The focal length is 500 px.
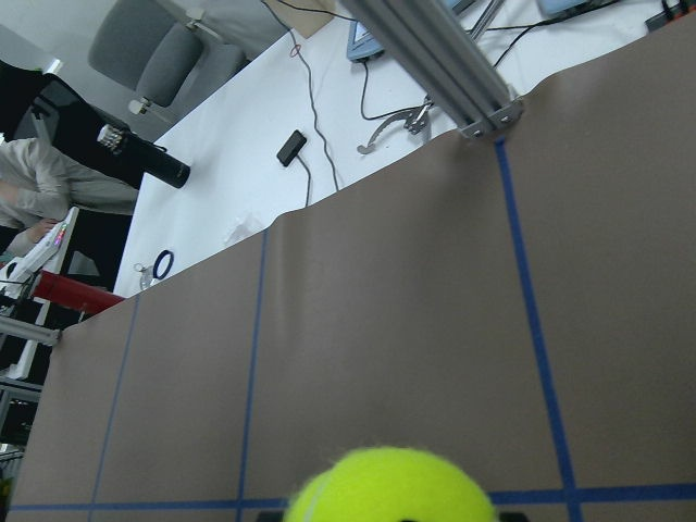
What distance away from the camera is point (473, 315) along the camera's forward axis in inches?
19.34

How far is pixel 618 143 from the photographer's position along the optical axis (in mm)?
456

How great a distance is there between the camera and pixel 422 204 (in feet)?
1.940

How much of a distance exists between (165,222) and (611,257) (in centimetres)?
116.2

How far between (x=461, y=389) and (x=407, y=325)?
9.7 cm

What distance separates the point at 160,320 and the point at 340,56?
648mm

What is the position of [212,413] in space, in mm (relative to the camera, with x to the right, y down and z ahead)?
(-193, 221, 715)

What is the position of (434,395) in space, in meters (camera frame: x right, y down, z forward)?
(0.084, 0.132, 0.487)

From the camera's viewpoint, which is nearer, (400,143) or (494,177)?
(494,177)

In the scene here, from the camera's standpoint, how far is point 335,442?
0.549 meters

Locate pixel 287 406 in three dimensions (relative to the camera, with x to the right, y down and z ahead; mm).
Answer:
(-75, 182, 619)

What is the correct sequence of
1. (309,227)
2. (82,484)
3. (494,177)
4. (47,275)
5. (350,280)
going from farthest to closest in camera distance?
(47,275) → (82,484) → (309,227) → (350,280) → (494,177)

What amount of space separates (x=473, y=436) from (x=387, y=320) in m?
0.161

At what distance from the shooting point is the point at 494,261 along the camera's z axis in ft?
1.633

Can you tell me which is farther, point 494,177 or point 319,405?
point 319,405

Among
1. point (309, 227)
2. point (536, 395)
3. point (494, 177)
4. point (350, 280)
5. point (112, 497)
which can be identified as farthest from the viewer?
point (112, 497)

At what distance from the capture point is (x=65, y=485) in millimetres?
943

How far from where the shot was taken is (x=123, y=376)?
3.102 ft

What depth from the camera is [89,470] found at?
2.959 feet

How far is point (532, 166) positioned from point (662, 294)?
18.1 cm

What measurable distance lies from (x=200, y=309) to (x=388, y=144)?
1.384ft

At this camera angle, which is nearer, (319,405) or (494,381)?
(494,381)

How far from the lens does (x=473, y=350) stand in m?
0.477
